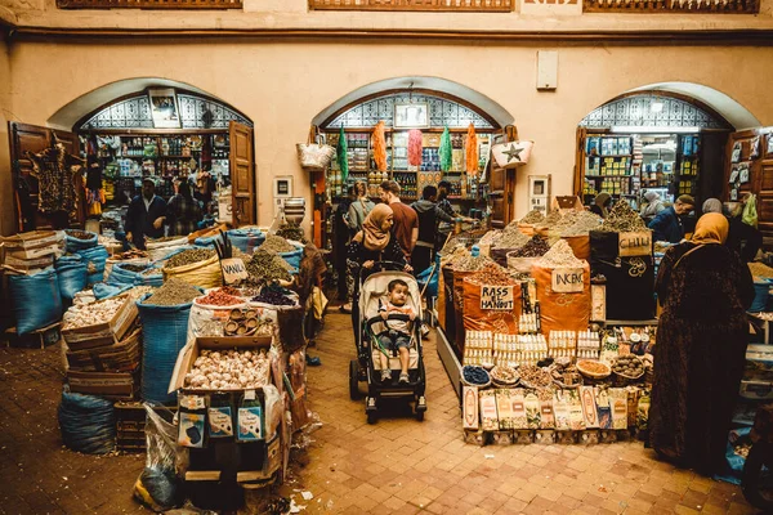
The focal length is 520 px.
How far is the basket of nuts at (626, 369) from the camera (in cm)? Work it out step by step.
Opposite edges: (611, 369), (645, 369)
Actual size ≈ 29.2 cm
Size in the image = 645 - 611 = 34 px
Distance = focal length · actual size / size in the image = 520 · 29.2 / 34 = 446.6 cm
